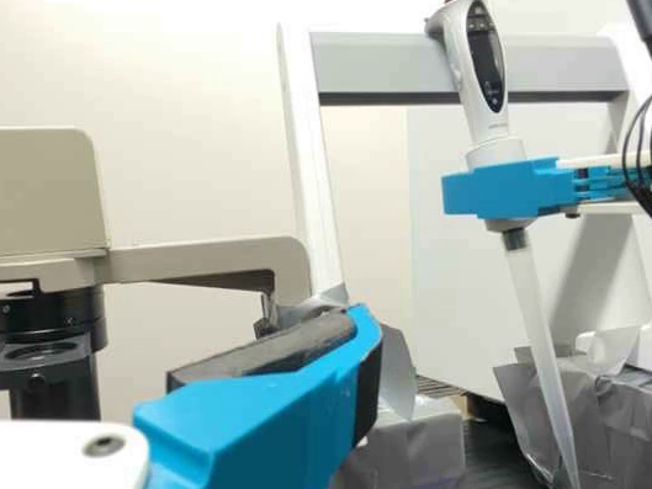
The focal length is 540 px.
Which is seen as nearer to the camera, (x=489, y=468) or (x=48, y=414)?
(x=48, y=414)

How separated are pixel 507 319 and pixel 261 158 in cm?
58.9

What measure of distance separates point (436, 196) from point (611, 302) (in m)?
0.250

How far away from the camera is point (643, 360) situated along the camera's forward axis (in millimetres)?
442

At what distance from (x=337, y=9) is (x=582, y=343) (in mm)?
824

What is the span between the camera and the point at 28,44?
934 mm

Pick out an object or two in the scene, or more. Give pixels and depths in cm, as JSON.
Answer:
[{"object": "pipette", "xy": [483, 69], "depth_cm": 38.3}]

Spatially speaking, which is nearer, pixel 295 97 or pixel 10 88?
pixel 295 97

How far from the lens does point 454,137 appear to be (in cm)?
66.2

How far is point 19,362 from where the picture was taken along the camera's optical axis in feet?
0.834

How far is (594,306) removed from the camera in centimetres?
51.8

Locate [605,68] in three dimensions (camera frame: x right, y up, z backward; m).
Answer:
(0.222, 0.141, -0.446)

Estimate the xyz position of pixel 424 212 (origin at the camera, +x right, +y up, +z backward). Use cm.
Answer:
(12.9, 4.2, -71.4)

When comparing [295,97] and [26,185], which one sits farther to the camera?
[295,97]

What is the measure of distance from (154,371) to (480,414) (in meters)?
0.588

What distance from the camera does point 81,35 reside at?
956 mm

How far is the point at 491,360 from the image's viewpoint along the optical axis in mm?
627

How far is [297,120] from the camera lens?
362mm
